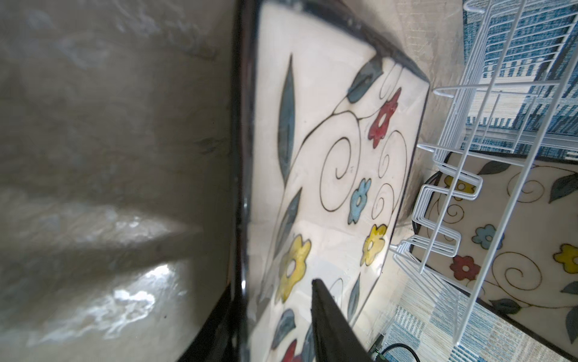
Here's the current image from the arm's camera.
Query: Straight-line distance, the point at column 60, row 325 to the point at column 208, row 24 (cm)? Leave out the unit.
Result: 11
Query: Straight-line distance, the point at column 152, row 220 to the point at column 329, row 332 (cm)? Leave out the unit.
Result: 8
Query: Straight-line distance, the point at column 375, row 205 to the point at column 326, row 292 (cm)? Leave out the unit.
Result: 12
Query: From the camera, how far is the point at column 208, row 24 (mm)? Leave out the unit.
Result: 71
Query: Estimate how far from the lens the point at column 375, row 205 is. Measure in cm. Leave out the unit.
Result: 18
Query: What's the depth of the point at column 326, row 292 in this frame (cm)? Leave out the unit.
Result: 8
